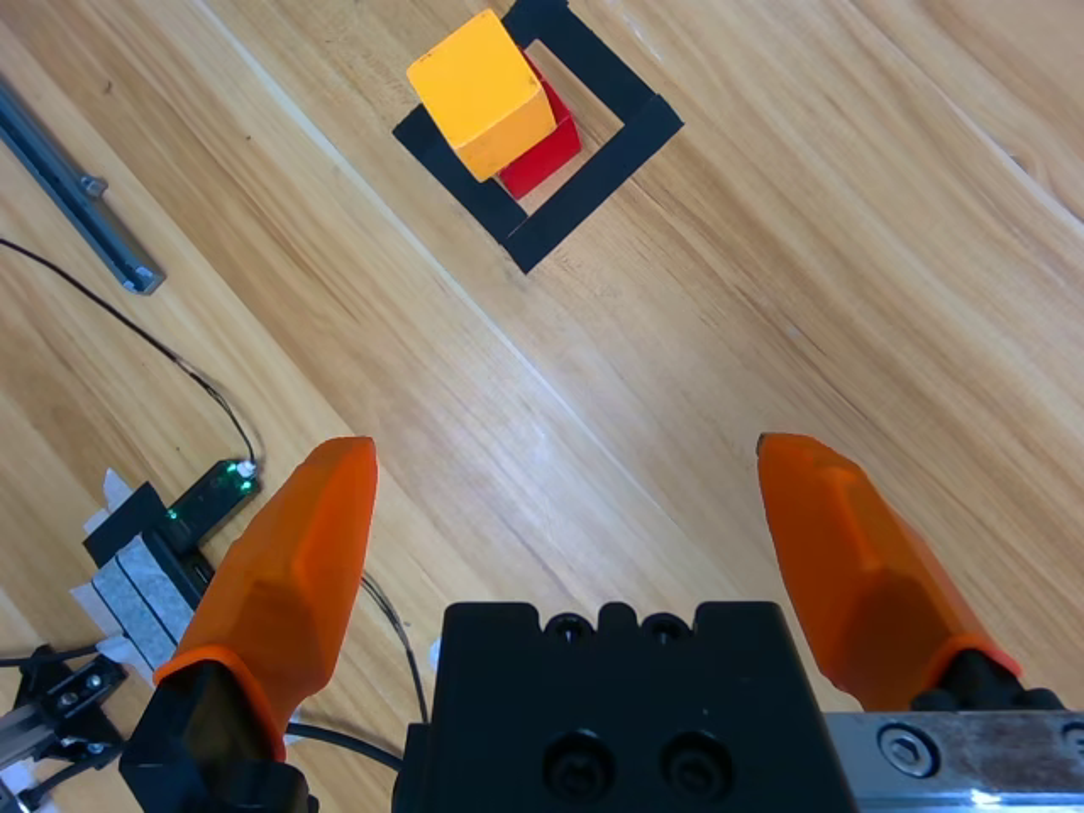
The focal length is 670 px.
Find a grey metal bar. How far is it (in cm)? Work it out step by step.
Location: (73, 187)
Edges: (54, 203), (88, 175)
Apparent size = √((88 - 54)² + (203 - 175)²) = 44 px
Actual size ≈ 2.3 cm
Depth = focal length × actual size / apparent size = 670 × 2.3 / 44 = 35.0 cm
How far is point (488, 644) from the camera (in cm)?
7.7
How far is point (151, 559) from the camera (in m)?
0.343
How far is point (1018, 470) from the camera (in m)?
0.290
